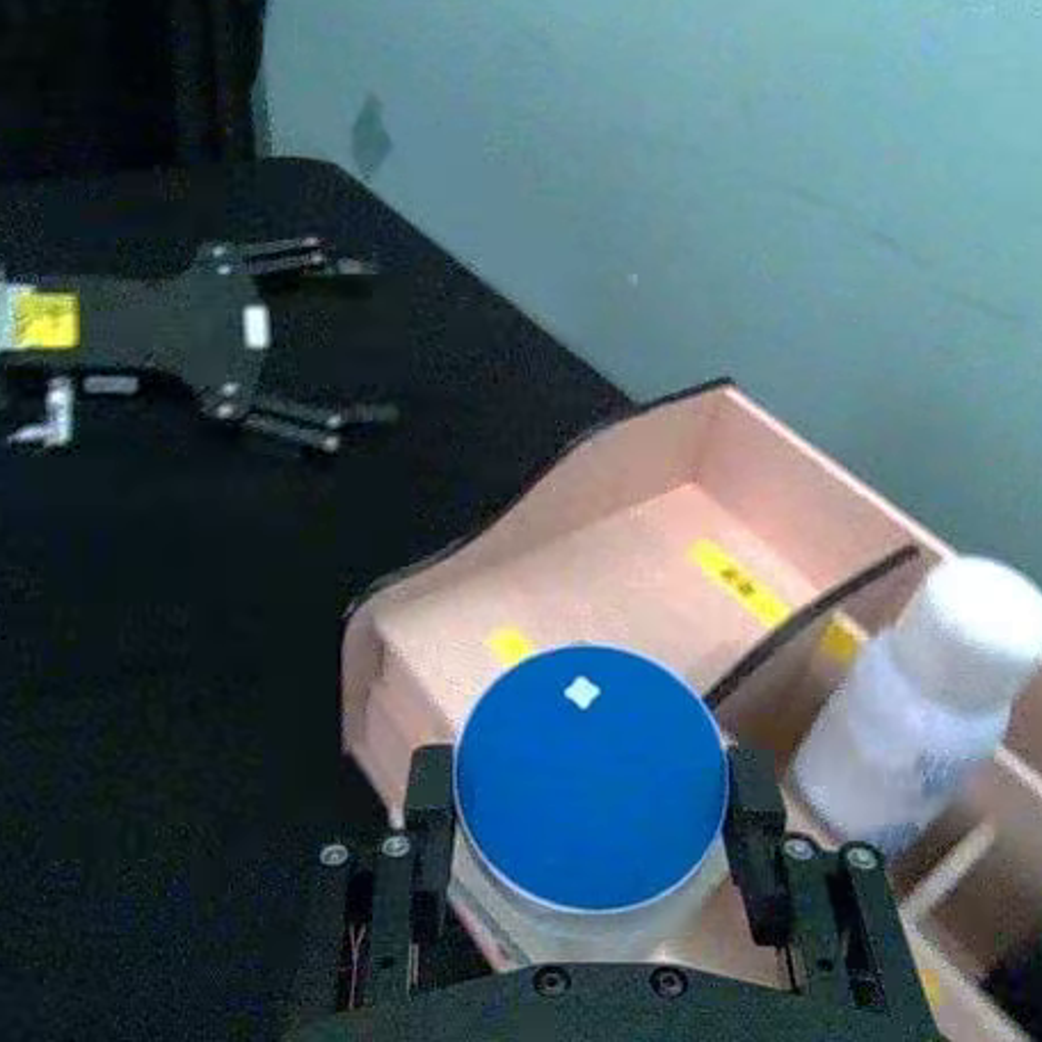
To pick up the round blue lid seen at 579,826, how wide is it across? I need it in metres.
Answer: 0.046
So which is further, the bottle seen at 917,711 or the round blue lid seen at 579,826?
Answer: bottle
